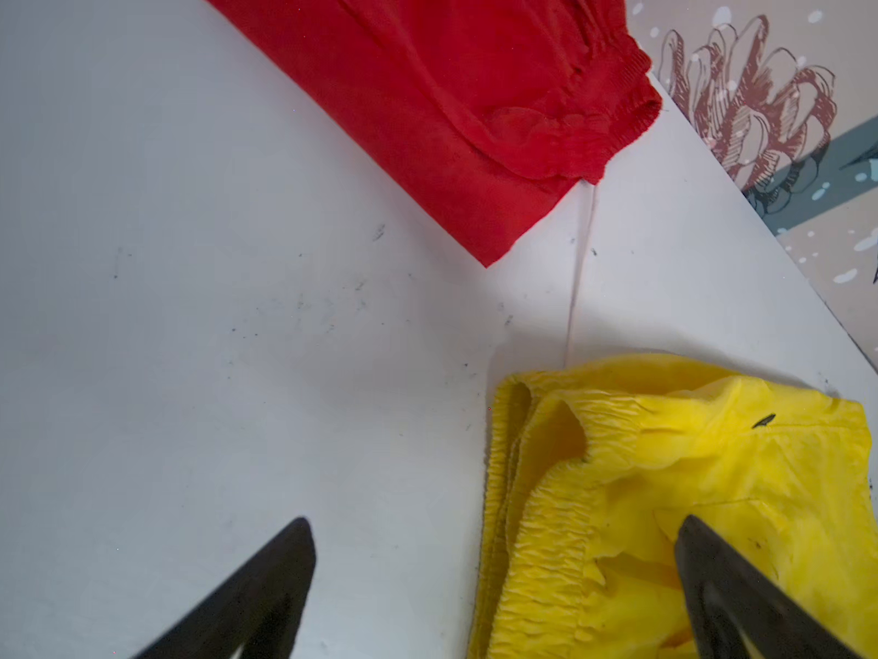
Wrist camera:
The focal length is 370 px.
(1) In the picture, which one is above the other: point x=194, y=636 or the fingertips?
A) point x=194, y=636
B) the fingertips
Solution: B
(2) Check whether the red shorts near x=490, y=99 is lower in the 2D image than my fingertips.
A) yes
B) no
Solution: B
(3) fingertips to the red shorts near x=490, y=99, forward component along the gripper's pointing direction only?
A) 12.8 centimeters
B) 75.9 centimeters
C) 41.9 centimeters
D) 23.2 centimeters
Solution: D
